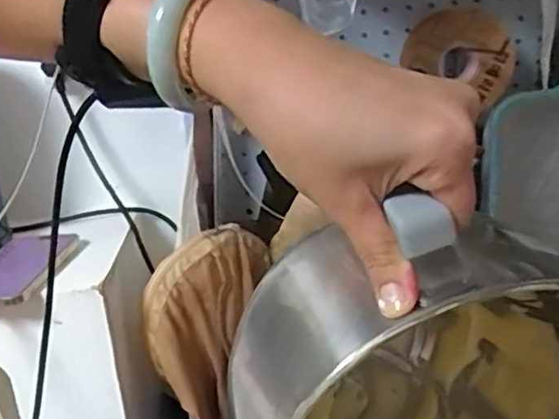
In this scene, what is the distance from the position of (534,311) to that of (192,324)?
341 mm

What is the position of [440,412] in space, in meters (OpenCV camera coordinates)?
(0.115, 0.148, 0.472)

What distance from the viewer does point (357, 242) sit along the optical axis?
0.266 meters

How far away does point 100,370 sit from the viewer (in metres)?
0.611

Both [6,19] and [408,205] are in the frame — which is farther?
[6,19]

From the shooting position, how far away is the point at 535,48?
2.744 feet

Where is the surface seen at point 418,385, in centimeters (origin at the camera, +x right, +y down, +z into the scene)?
(10.2, 13.1, 48.3)

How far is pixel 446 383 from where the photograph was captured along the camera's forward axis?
0.479m

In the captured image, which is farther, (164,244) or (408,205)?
(164,244)

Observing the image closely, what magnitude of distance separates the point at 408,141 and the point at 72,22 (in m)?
0.156

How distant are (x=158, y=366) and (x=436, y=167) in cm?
47.7

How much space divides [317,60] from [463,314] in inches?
11.09

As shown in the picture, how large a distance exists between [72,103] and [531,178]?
520 mm

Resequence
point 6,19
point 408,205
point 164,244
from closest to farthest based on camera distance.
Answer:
point 408,205 → point 6,19 → point 164,244

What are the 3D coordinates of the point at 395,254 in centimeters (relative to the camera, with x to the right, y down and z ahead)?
(4.5, 1.8, 26.1)

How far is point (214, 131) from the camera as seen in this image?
25.46 inches

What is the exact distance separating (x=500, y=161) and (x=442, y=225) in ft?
1.409

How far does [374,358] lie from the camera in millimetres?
494

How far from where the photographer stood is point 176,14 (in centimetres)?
27.3

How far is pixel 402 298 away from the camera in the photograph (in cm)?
26.0

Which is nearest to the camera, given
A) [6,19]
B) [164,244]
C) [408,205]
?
[408,205]

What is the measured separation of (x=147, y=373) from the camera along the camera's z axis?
0.819 metres
